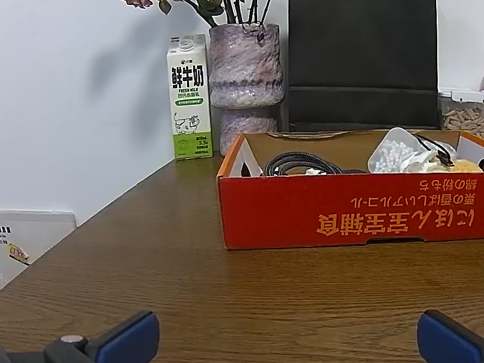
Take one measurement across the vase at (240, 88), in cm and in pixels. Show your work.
True size ~ 12.6 cm
Edge pixels: (210, 90), (282, 86)
Size in the image = sqrt((282 - 210)**2 + (90 - 86)**2) = 72 px
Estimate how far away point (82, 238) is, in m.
0.418
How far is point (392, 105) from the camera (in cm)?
65.5
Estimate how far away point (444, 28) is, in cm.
69.3
